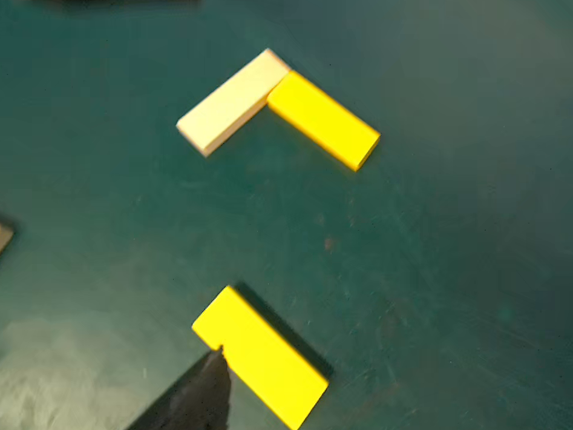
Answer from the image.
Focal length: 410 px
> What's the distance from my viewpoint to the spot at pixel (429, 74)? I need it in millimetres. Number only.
350
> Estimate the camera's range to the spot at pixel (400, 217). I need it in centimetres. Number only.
31.8
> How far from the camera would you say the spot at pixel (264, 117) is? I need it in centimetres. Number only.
35.2
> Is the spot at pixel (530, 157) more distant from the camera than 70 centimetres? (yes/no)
No
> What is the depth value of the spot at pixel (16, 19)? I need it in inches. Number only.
15.5
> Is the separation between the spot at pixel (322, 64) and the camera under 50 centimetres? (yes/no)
Yes
